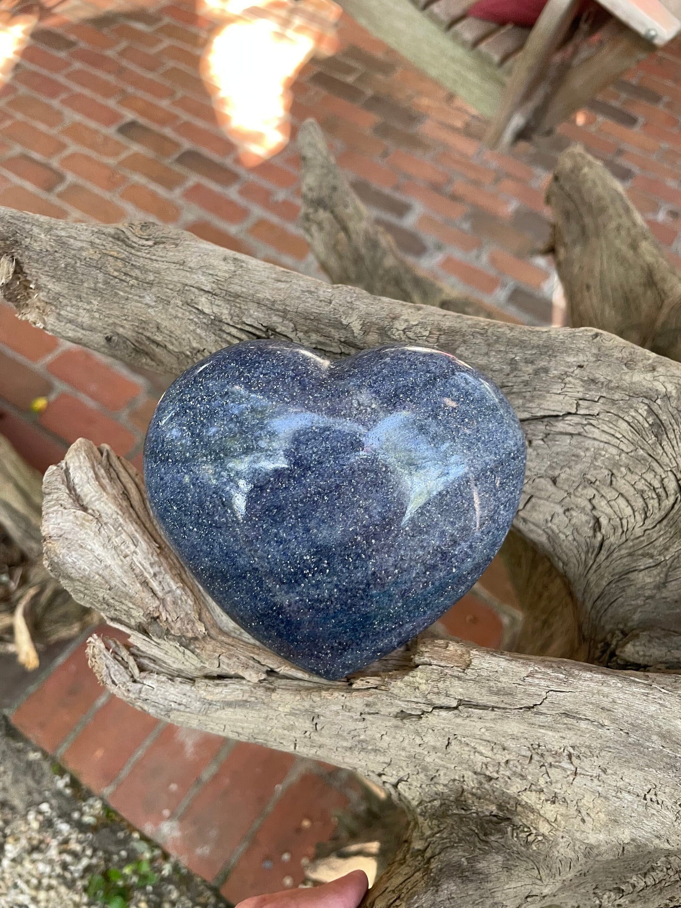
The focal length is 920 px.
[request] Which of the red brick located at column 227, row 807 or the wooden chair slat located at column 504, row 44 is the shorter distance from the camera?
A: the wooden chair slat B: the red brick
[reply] B: the red brick
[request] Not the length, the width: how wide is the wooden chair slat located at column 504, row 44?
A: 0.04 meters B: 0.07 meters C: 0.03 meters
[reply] A: 0.04 meters
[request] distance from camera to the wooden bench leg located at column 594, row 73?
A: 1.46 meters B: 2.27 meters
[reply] A: 1.46 meters
